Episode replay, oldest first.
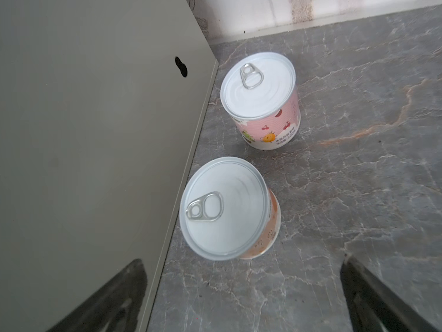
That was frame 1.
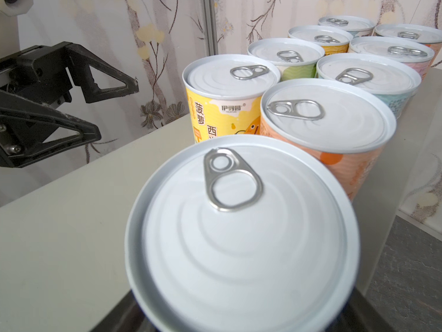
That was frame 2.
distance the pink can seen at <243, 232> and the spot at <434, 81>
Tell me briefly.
roughly 38.1 cm

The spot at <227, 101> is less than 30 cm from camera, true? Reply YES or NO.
YES

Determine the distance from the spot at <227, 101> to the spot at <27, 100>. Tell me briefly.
Straight line: 17.0 cm.

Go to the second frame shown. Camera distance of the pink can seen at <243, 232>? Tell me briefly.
About 6.4 cm from the camera.

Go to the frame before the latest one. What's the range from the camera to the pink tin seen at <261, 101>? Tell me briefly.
Approximately 18.2 cm.

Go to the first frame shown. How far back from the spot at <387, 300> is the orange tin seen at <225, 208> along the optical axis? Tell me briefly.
9.9 cm farther.

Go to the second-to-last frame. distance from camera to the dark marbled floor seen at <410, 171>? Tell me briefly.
I'd estimate 15.8 cm.

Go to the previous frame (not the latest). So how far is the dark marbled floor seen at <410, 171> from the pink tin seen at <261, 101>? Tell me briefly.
14.6 cm or so.

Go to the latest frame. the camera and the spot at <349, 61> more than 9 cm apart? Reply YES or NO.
YES

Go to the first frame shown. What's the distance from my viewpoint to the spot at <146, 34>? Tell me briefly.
Roughly 19.4 cm.

